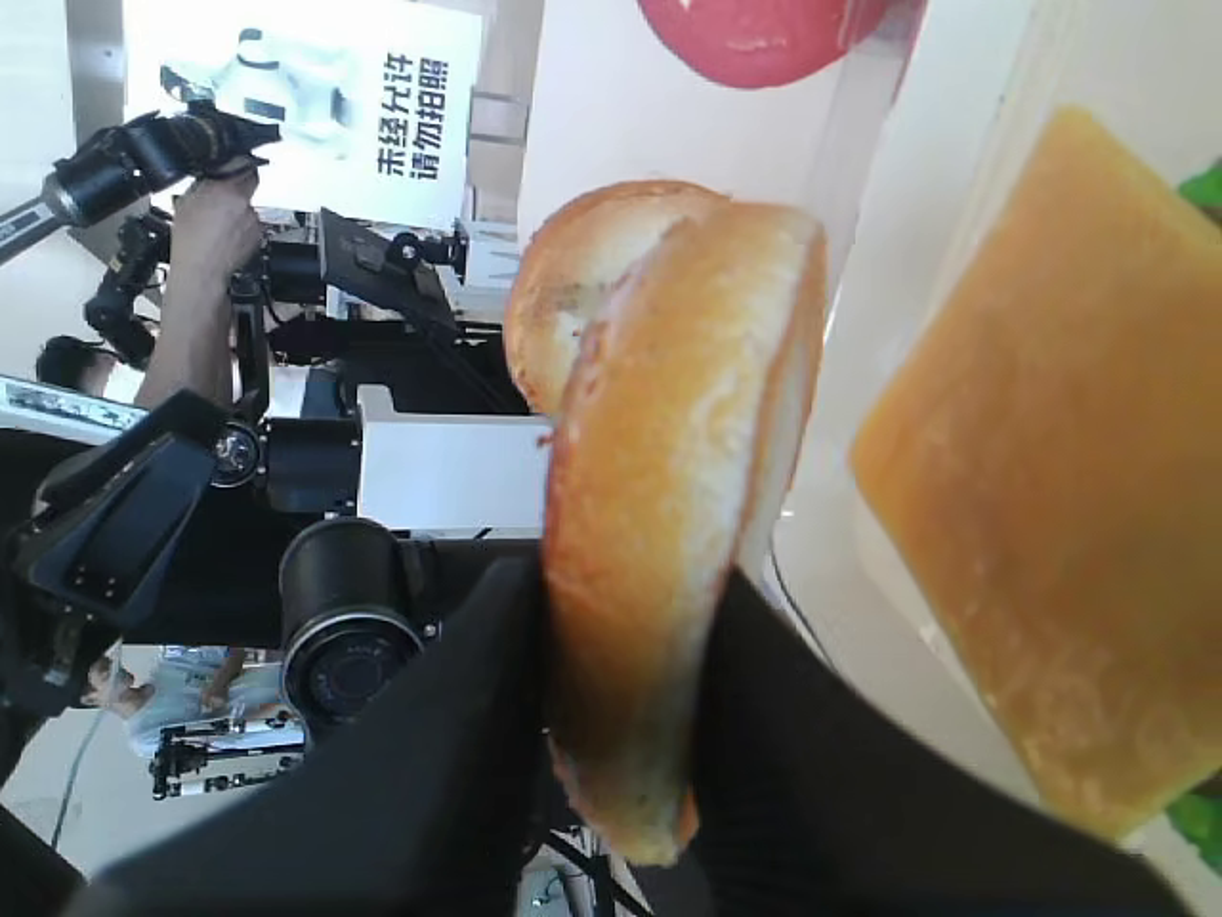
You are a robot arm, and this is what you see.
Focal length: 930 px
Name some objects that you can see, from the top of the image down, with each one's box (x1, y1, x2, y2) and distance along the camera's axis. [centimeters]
- white paper sign: [124, 0, 483, 229]; 259.0 cm
- white tray: [777, 0, 1222, 915]; 23.2 cm

